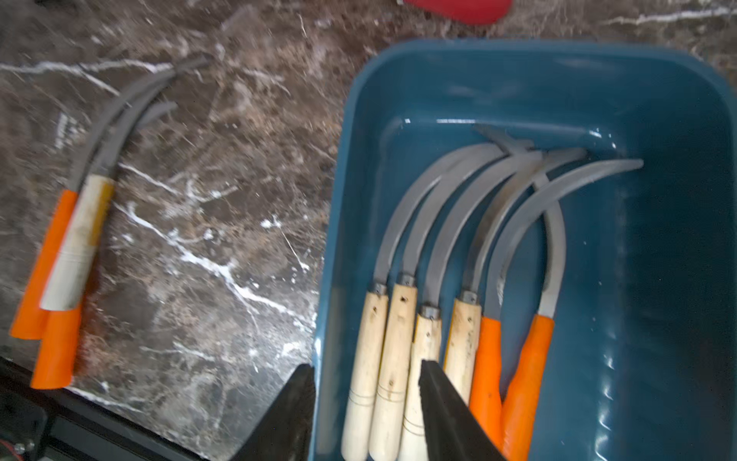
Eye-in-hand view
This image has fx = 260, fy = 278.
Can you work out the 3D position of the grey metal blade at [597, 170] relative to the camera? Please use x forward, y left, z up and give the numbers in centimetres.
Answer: 20.9, -18.7, 4.5
